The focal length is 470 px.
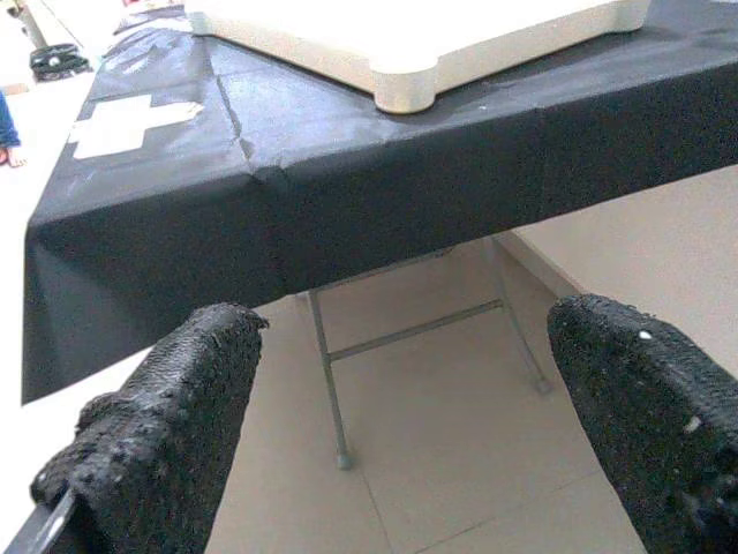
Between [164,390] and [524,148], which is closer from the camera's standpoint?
[164,390]

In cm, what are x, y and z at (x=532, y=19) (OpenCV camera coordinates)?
(15.0, -24.6, 44.5)

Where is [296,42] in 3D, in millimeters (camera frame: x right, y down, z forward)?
(-87, -265, 525)

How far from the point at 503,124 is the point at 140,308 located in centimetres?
31.7

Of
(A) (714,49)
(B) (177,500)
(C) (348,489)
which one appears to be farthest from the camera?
(C) (348,489)

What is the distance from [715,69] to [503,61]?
7.03 inches

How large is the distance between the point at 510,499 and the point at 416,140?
772 millimetres

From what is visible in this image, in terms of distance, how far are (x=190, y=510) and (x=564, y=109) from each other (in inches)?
15.63

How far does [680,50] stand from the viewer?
0.449 metres

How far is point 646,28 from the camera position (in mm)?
520

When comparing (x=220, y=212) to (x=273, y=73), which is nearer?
(x=220, y=212)

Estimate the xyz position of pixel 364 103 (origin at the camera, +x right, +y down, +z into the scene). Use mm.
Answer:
(-9, -162, 435)

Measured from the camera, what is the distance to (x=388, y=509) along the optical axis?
2.912 ft

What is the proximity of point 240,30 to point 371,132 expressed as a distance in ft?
1.235

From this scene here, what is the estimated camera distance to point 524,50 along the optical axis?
43.9 centimetres

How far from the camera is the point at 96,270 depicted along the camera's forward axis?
1.115 ft

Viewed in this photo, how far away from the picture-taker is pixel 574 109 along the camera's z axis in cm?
38.2

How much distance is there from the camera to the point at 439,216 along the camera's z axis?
40.1 cm

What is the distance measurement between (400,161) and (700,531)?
33.2 cm

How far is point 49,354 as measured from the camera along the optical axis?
0.347 meters

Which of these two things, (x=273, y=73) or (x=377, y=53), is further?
(x=273, y=73)

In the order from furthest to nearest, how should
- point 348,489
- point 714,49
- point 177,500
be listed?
point 348,489, point 714,49, point 177,500

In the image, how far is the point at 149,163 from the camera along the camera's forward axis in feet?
1.256
